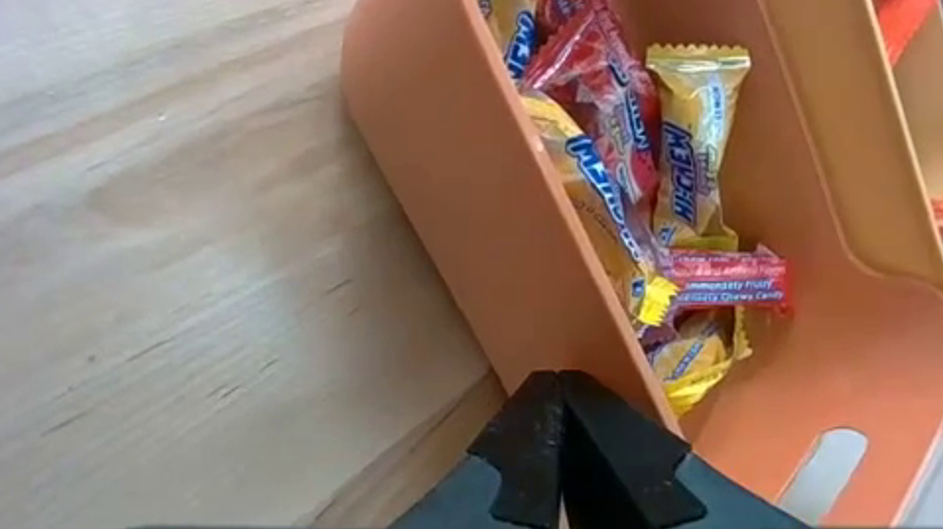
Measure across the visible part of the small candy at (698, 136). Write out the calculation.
Real size ≈ 5.1 cm
Endpoints: (698, 46), (698, 246)
Size in the image = 246 − 46 = 200 px
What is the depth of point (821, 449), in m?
0.16
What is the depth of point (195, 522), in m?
0.11
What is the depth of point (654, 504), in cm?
6.3
